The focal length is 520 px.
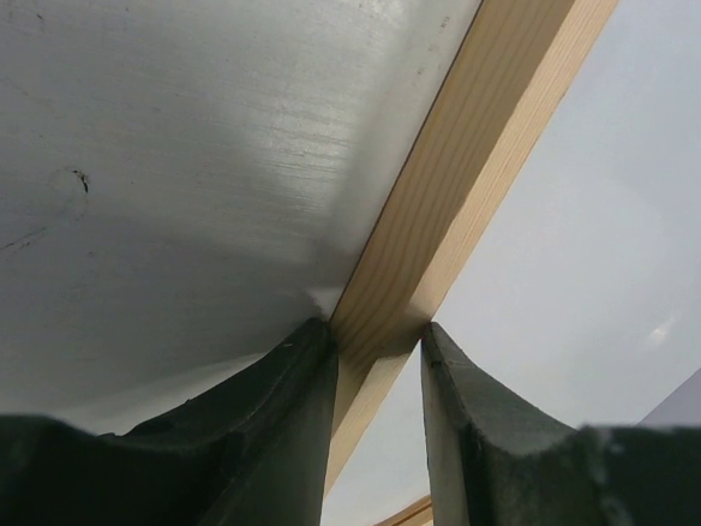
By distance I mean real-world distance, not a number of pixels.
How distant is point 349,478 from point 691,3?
22.4cm

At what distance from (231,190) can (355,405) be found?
78mm

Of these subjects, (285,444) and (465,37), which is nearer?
(285,444)

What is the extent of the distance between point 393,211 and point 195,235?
0.049 meters

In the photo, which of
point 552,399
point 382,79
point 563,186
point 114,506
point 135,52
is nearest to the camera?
point 114,506

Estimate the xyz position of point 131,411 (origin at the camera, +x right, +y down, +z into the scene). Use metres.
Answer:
(-0.053, 0.036, 0.129)

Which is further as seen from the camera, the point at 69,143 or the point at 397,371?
the point at 397,371

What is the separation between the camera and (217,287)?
12.0cm

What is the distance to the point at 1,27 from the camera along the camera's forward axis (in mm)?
70

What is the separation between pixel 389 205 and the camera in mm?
131

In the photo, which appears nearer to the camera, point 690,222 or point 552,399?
point 690,222

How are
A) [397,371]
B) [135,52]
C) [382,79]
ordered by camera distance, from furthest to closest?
[397,371]
[382,79]
[135,52]

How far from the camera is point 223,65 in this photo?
0.290 feet

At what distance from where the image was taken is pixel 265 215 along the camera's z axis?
11.4cm

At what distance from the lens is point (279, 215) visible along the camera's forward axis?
116 mm

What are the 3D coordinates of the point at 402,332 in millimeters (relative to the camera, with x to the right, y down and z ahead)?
(14, 19, 139)

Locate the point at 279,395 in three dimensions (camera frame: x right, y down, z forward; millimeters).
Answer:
(-12, 23, 90)

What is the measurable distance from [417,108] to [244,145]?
0.137 feet

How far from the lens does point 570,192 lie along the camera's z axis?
179 mm

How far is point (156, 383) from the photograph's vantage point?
0.421 ft

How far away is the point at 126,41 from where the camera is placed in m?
0.078

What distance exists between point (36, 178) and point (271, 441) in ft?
0.178

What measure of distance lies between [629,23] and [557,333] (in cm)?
16.4
